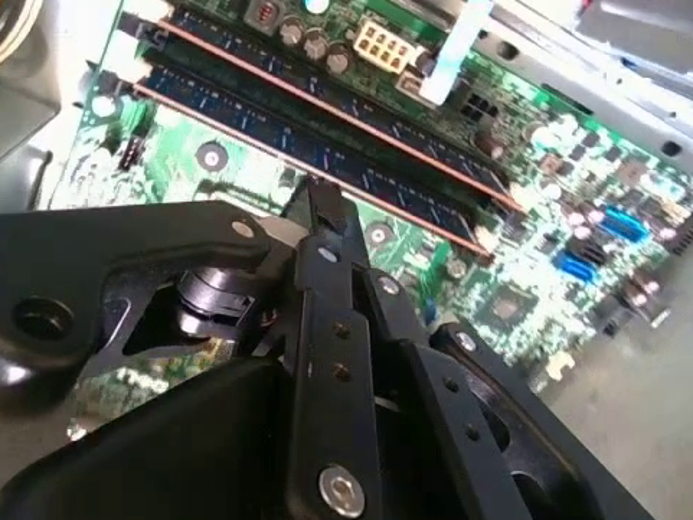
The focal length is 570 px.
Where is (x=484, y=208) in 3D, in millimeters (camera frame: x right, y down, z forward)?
(53, -20, 223)

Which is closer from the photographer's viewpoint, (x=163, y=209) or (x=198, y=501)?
(x=198, y=501)

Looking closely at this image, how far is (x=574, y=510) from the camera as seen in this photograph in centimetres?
9.0

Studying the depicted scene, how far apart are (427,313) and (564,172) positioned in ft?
0.259

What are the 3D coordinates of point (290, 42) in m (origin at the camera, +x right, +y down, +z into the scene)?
(-0.019, -0.072, 0.185)

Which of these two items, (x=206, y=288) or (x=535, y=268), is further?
(x=535, y=268)

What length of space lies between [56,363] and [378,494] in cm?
3.9

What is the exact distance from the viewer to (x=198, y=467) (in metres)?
0.065

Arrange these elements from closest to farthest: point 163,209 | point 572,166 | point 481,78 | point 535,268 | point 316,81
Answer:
point 163,209, point 316,81, point 481,78, point 572,166, point 535,268

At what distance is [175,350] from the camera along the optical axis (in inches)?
4.12

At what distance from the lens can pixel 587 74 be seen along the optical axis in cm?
22.3

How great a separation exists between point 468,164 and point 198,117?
0.097 metres

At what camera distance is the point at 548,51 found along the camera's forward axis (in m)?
0.218

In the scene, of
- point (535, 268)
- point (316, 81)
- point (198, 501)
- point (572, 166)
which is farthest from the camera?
point (535, 268)

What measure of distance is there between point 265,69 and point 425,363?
115 millimetres

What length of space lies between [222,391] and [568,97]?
194 millimetres

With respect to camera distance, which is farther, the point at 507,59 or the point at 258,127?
the point at 507,59

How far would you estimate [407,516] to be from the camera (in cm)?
7.3

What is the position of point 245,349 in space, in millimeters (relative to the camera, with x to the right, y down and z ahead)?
(-20, 18, 112)

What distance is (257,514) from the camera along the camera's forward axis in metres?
0.064

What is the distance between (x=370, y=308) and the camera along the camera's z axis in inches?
4.49

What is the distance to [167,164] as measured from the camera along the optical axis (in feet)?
0.710

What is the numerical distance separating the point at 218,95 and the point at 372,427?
145 mm
